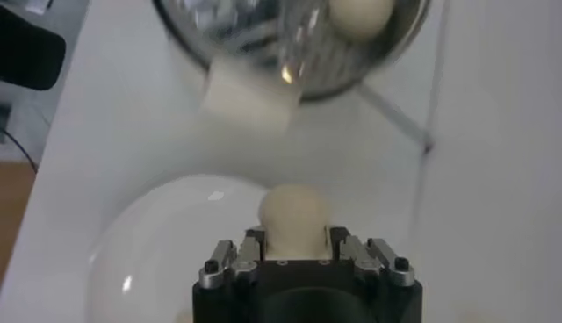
<question>Can you tell if the spot at pixel (104,189) is closer to the camera than the spot at pixel (320,111)? Return a boolean.</question>
<answer>true</answer>
<question>Distance from camera: which is greater, the spot at pixel (165,189) or the spot at pixel (477,225)?</question>
<answer>the spot at pixel (477,225)</answer>
<question>Tell me the distance from the viewpoint to the spot at pixel (531,236).</question>
<answer>57.3 centimeters</answer>
<question>How far from the camera would you say the spot at pixel (200,235) is?</question>
<answer>40.8 centimeters</answer>
